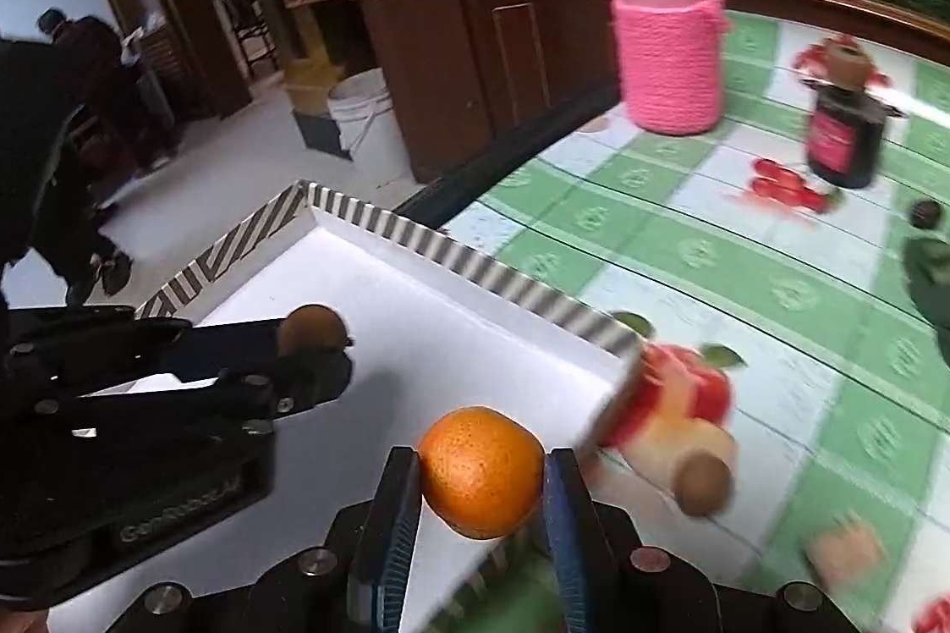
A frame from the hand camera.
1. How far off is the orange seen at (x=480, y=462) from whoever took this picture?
approximately 0.117 m
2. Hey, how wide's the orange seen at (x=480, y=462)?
approximately 0.032 m
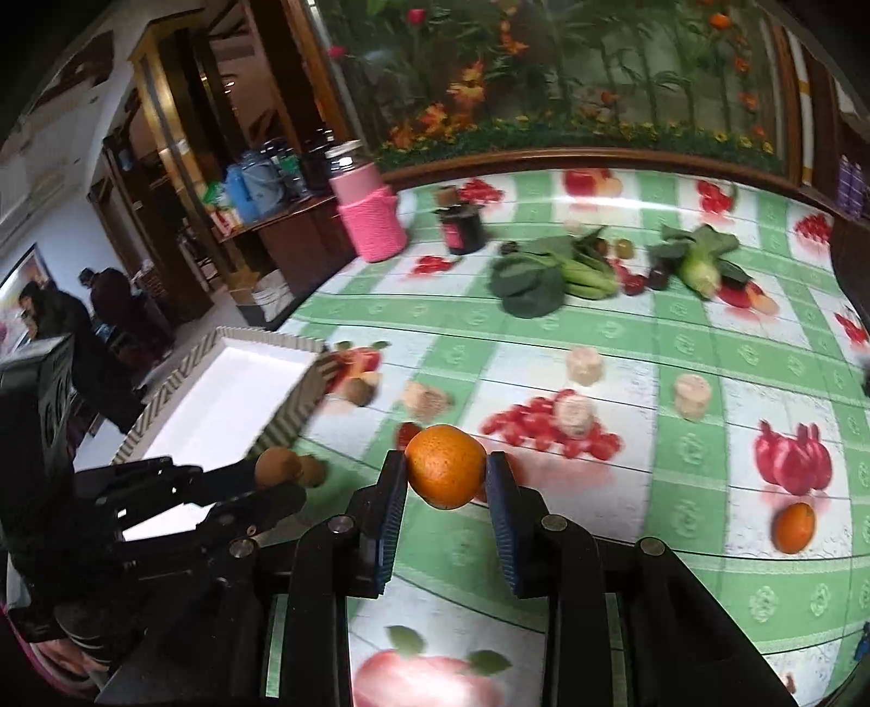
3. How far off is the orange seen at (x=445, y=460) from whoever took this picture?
approximately 0.113 m
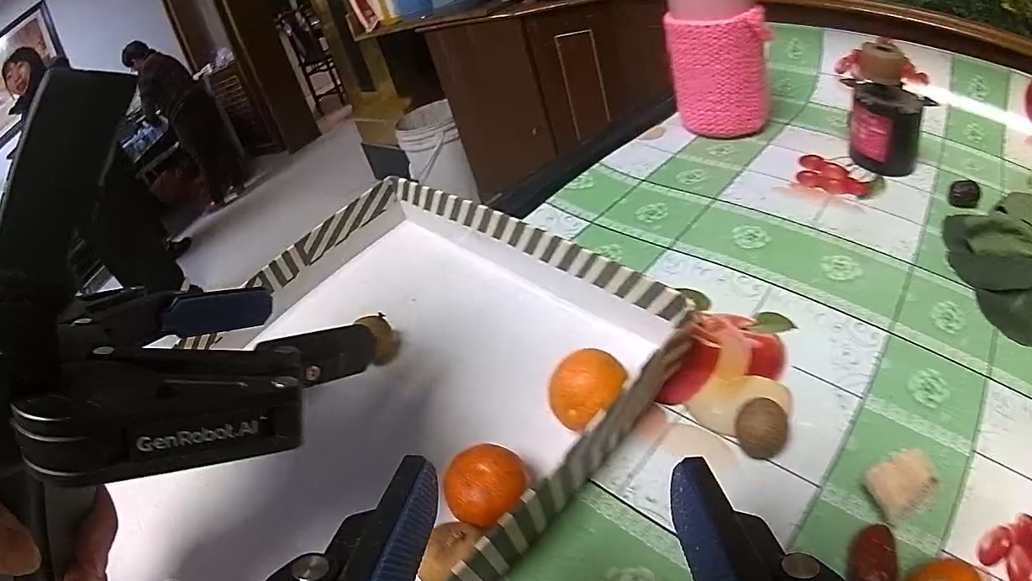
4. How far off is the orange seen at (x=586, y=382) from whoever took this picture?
approximately 0.196 m
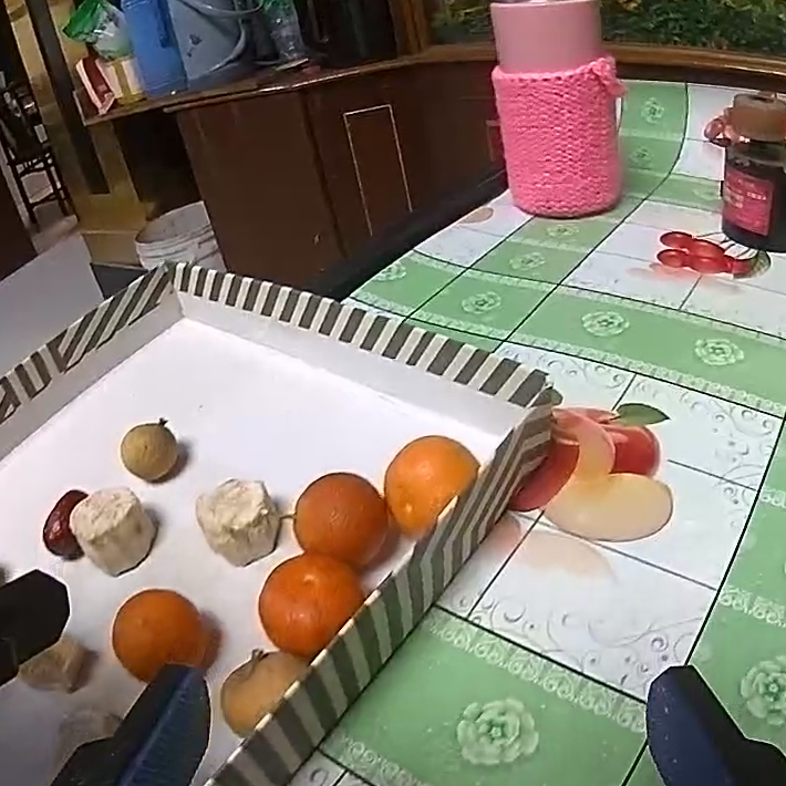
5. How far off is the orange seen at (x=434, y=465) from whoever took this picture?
approximately 0.213 m
